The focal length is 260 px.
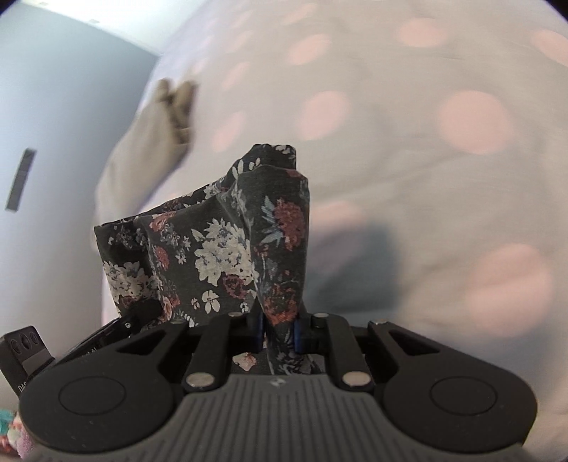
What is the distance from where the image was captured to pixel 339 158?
0.640 feet

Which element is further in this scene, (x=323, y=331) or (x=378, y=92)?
(x=378, y=92)

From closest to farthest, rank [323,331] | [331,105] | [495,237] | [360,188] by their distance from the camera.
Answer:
[323,331], [495,237], [360,188], [331,105]

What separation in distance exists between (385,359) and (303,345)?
0.032 meters

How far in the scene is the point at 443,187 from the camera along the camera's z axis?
13.9 centimetres

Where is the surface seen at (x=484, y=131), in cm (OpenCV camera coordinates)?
(13.0, -6.9, 12.3)

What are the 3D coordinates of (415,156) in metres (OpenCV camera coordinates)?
(0.088, -0.054, 0.155)

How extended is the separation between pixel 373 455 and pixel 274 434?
1.9 cm

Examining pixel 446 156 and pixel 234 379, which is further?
pixel 446 156

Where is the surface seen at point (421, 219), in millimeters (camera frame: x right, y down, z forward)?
(85, -12, 146)

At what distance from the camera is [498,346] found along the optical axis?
0.325 ft

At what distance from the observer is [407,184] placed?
0.155 metres

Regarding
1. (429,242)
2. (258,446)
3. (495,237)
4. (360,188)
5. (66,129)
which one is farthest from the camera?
(66,129)

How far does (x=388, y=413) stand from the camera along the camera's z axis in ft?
0.139

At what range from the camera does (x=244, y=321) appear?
0.306 ft

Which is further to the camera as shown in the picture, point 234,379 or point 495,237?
point 495,237

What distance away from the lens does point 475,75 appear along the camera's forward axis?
0.127 m

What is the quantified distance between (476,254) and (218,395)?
5.69 inches

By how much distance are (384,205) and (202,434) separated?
0.528 feet

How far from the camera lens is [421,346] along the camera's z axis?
6.8cm

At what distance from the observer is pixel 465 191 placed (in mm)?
129

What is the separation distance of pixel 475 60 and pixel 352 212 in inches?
6.43

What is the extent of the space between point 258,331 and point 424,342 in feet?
0.183
